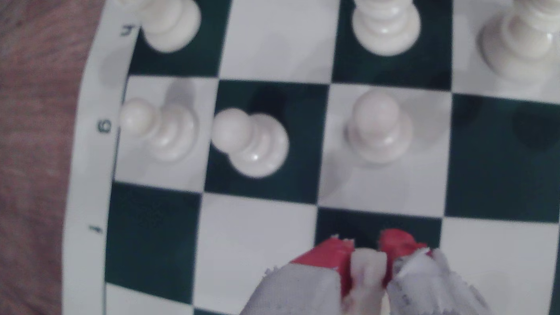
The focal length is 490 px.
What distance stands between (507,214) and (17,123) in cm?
19.8

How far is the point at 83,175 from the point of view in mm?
172

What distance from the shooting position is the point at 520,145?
134mm

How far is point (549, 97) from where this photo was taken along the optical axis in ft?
0.44

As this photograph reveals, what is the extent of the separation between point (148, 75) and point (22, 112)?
0.237 feet

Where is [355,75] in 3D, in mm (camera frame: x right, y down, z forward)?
(23, -25, 150)

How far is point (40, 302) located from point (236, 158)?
0.366 feet

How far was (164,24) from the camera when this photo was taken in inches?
6.15

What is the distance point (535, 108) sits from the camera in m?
0.13

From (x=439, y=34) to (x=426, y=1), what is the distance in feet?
0.04

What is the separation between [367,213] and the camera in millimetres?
143

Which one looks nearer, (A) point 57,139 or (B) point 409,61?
(B) point 409,61

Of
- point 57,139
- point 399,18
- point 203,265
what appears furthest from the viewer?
point 57,139

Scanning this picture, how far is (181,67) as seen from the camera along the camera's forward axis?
0.17m

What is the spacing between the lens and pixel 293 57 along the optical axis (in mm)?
157

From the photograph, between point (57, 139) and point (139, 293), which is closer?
point (139, 293)

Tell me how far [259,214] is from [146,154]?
0.05 metres

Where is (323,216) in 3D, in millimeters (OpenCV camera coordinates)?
(13, 18, 146)

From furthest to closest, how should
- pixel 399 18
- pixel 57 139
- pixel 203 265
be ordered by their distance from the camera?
pixel 57 139
pixel 203 265
pixel 399 18

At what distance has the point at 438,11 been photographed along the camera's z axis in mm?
147

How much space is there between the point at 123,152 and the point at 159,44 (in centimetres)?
4.1

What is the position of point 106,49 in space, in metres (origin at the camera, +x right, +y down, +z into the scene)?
(-0.070, -0.042, 0.177)
